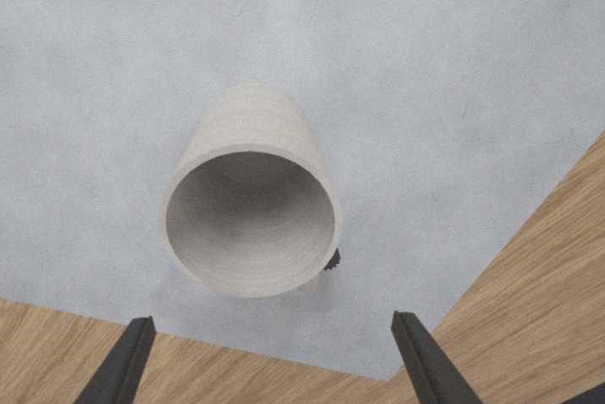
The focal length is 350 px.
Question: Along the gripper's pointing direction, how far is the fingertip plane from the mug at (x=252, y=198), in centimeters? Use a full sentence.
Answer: Along where the gripper points, the separation between its tips and the mug at (x=252, y=198) is 13.3 cm.

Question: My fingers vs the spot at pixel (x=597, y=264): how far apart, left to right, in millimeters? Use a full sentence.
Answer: In the left-right direction, the spot at pixel (x=597, y=264) is displaced from the claw by 292 mm to the right.

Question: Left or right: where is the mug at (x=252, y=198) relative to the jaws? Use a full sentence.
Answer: Relative to the gripper, the mug at (x=252, y=198) is on the left.

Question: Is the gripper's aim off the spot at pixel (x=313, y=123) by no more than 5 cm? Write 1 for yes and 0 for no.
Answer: 1

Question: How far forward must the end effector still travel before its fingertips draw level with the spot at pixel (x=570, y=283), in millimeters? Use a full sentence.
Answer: Counting only the direction the gripper points, the spot at pixel (x=570, y=283) is ahead of the jaw tips by 163 mm.

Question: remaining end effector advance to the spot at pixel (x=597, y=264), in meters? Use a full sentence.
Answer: Counting only the direction the gripper points, the spot at pixel (x=597, y=264) is ahead of the jaw tips by 0.163 m.

